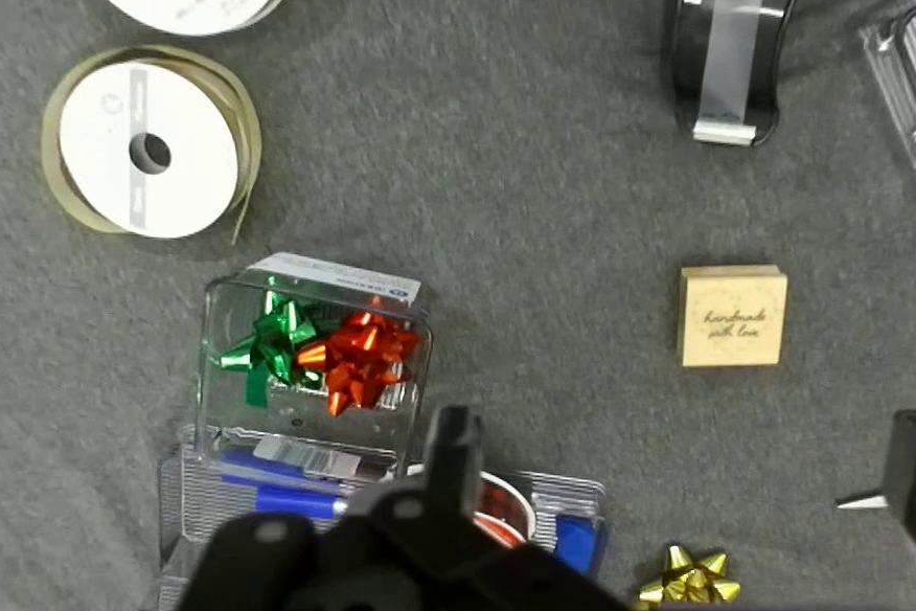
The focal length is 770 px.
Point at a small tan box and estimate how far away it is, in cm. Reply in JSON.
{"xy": [732, 318], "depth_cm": 40.1}
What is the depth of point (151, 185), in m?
0.375
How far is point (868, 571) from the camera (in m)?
0.502
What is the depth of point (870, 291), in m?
0.423
